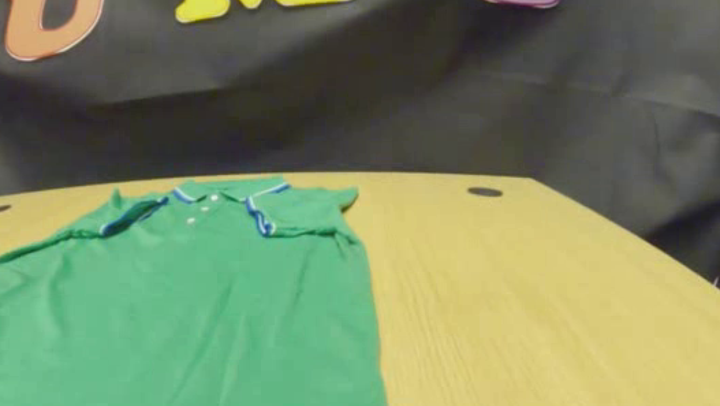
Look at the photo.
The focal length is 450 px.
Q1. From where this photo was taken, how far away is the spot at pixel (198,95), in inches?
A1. Approx. 30.8 inches.

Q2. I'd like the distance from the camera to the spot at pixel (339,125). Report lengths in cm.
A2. Approx. 79.8 centimeters.

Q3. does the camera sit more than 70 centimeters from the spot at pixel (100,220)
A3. No.

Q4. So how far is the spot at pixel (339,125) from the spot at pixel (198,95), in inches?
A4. Approx. 10.9 inches.

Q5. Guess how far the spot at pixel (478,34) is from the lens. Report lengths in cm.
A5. Approx. 72.4 centimeters.

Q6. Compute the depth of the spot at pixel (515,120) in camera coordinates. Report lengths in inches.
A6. Approx. 30.2 inches.

